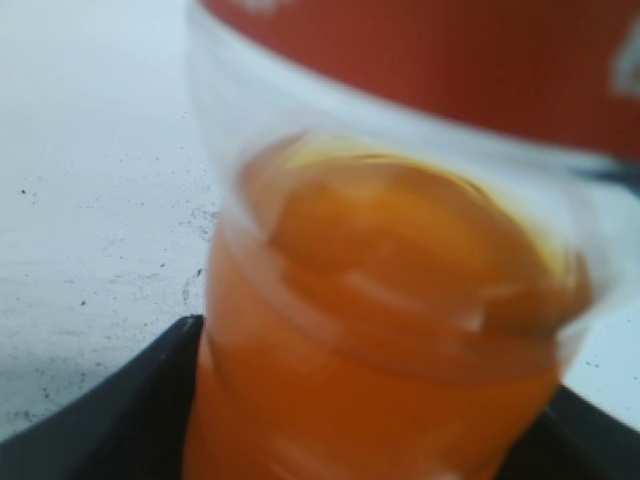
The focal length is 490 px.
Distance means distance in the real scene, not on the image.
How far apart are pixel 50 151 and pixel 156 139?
4.8 cm

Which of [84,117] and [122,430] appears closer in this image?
[122,430]

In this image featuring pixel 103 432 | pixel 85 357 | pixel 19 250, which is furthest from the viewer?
pixel 19 250

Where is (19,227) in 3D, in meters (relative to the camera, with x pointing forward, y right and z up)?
(0.188, -0.114, -0.001)

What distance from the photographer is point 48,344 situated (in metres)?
0.152

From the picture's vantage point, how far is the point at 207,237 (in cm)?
20.1

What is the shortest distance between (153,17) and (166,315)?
0.304m

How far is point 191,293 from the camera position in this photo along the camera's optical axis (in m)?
0.177

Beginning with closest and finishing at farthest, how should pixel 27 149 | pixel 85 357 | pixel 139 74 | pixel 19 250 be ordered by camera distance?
1. pixel 85 357
2. pixel 19 250
3. pixel 27 149
4. pixel 139 74

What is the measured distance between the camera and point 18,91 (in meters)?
0.266

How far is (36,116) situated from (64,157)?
0.042 metres

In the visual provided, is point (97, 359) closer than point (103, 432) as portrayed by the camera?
No

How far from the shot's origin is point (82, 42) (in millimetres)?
330

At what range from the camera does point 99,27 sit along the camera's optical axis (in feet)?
1.166

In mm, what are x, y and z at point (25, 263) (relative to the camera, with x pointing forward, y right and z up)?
(175, -104, -14)

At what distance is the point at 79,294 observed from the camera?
168mm

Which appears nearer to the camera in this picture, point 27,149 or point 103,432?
point 103,432

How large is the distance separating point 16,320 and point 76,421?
0.356 feet

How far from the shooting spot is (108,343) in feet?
0.508

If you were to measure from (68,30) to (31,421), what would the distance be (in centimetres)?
29.6

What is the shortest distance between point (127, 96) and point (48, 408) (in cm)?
19.5

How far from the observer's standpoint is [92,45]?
330 millimetres

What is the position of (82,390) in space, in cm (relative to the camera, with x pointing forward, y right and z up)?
(14.2, -6.8, -4.8)
